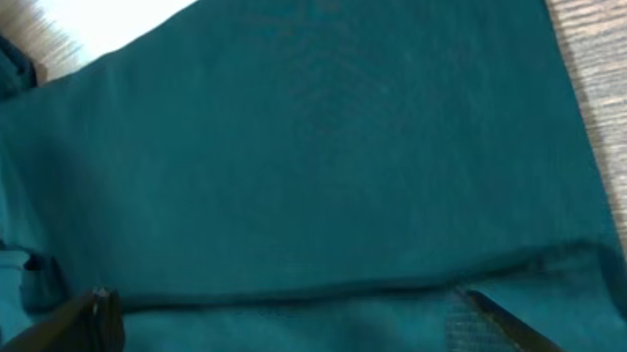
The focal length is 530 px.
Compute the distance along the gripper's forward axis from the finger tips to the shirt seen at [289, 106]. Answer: Around 18.7 centimetres
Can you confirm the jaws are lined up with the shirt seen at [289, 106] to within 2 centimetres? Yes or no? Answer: No
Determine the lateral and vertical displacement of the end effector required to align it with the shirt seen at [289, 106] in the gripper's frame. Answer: Right: 0.2 centimetres, down: 4.0 centimetres
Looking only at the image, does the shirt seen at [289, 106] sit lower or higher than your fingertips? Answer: Higher
